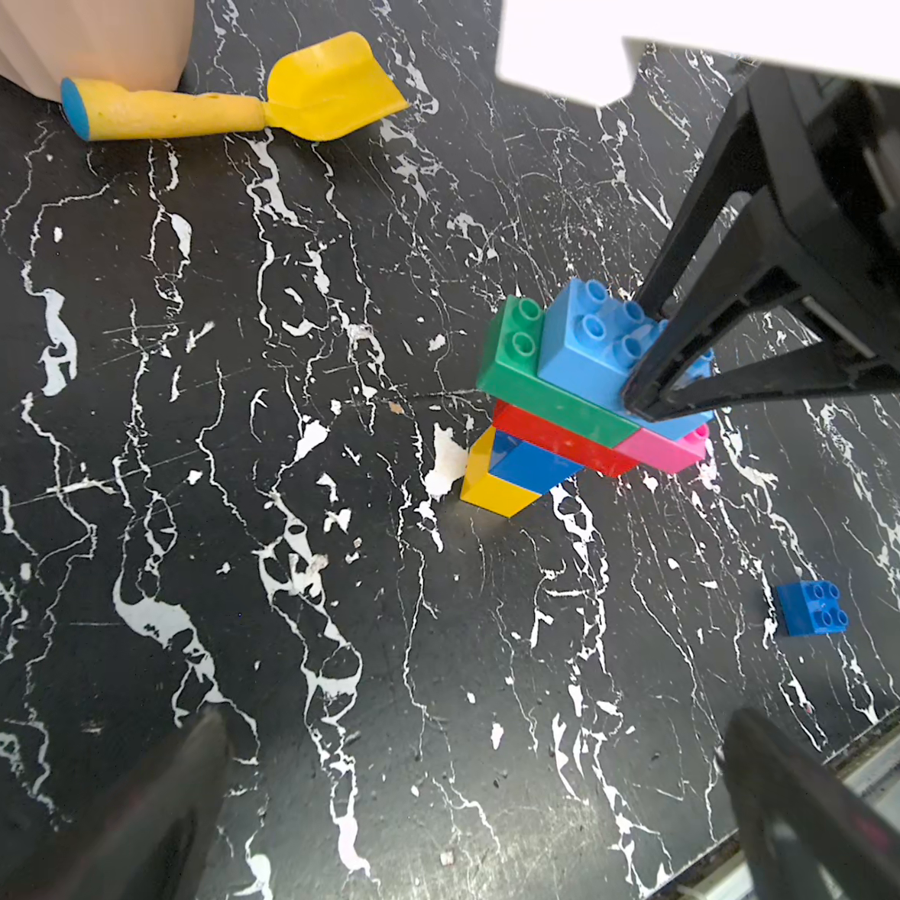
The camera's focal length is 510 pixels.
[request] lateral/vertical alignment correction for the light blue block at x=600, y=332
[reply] right: 4.1 cm, then up: 4.2 cm
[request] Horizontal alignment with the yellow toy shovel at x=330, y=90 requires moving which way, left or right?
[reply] left
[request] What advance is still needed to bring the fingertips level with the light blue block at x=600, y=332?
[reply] 10.9 cm
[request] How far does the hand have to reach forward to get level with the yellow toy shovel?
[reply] 35.0 cm
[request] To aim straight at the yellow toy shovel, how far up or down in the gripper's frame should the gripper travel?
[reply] up: 13.3 cm
